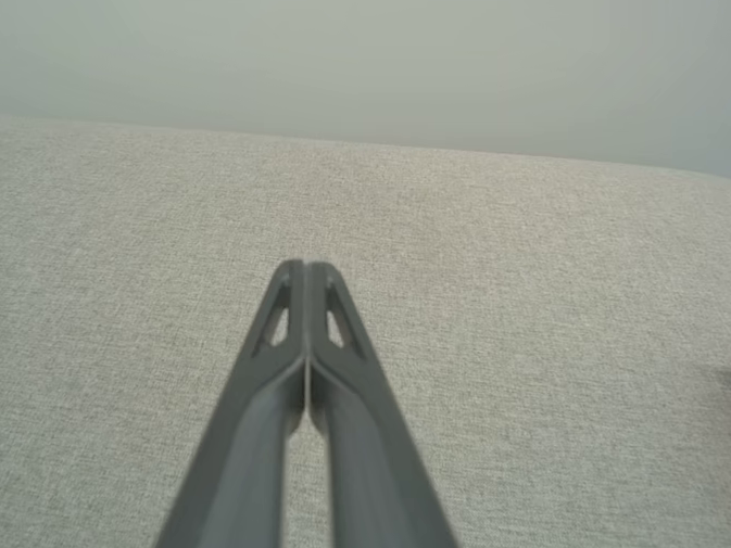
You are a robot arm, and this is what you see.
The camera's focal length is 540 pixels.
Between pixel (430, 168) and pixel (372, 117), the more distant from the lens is pixel (372, 117).
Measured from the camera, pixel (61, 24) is 62 cm away.
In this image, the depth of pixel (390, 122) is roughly 68 cm.
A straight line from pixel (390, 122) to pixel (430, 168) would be 26 cm long.
